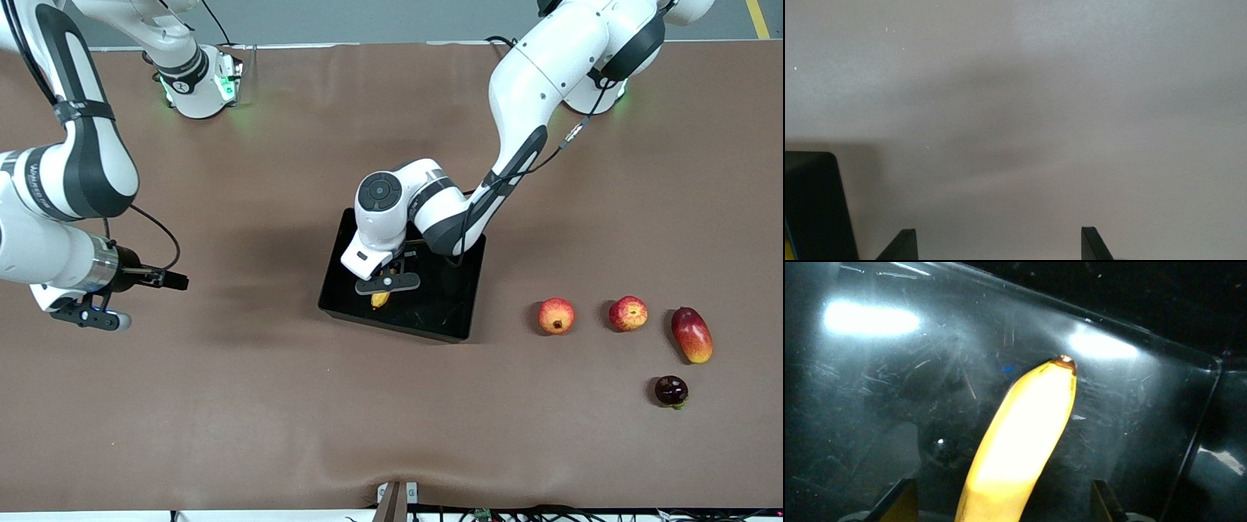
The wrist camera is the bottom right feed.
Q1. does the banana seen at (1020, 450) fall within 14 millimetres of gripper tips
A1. no

